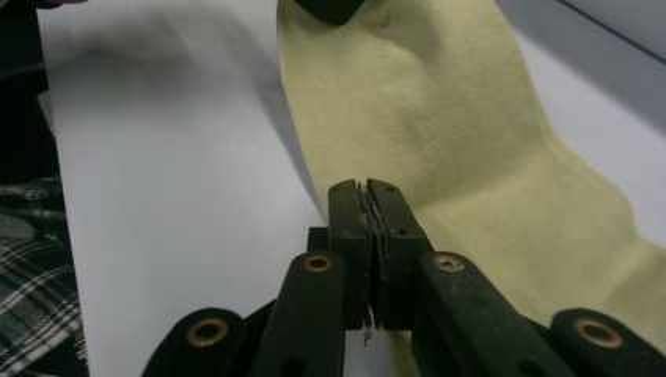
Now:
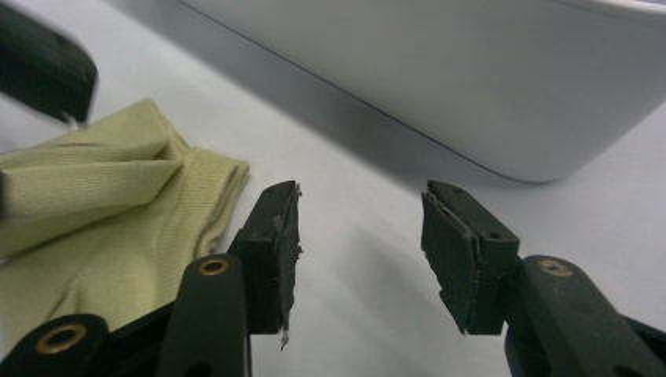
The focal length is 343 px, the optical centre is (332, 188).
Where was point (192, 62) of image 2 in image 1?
[580, 85]
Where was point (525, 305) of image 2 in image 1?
on the gripper
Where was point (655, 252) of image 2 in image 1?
out of view
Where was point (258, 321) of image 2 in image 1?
on the gripper
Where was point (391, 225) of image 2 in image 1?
out of view
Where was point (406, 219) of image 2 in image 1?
out of view
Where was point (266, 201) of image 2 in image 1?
on the gripper
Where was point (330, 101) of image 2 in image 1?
out of view
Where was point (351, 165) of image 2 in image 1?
out of view
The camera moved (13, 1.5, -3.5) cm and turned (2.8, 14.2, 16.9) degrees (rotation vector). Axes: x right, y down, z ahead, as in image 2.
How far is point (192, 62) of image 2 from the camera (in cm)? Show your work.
Same point in image 1: (580, 85)
Lens distortion: small
Corrected for the turn = (580, 85) rotated by (-2.8, -14.2, -16.9) degrees = (435, 67)
Disparity in x = 435 − 192 = 243 px
Pixels from centre = 435 − 332 = 103 px
Depth = (focal length × move right − pixels from centre × move ahead) ÷ disparity = (343 × 13 − 103 × (-3.5)) ÷ 243 = (4459 − (-360.5)) ÷ 243 = 4819.5 ÷ 243 = 19.8 cm
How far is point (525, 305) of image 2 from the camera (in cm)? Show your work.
Same point in image 1: it moves with the camera, so can't triangulate
Depth ≈ 6.3 cm
